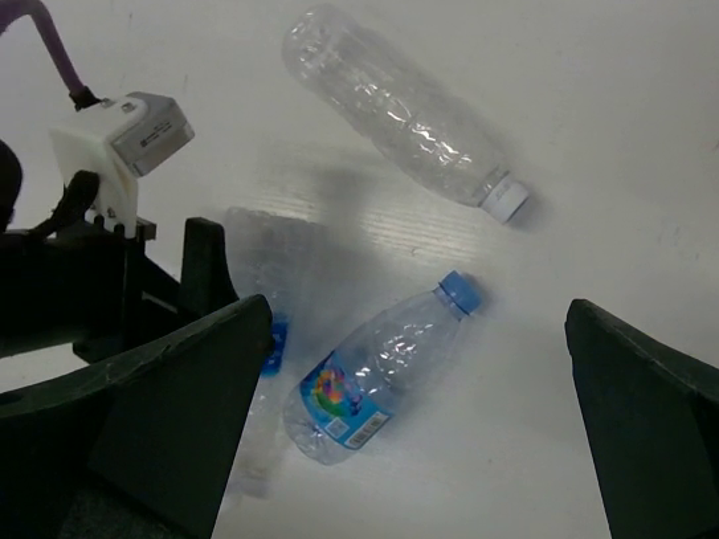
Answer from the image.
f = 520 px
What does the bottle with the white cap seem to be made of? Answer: Clear plastic
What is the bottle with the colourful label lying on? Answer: A white surface
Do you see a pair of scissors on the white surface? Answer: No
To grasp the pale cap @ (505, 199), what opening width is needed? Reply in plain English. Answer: roughly 2.9 cm
